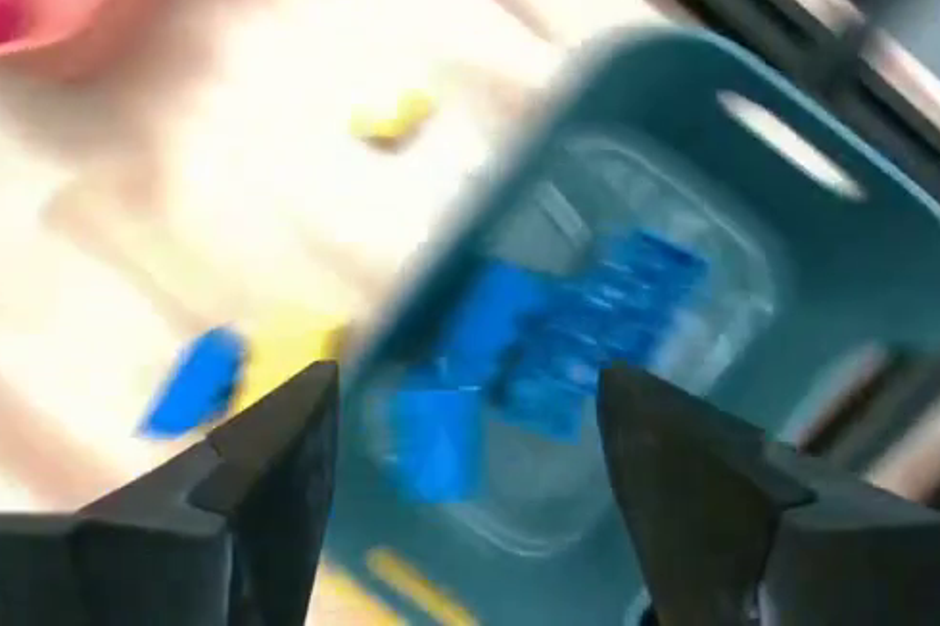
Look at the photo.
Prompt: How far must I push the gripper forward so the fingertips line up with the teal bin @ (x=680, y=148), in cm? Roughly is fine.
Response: 16 cm.

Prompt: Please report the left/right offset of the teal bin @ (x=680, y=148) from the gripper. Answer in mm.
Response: Right 100 mm.

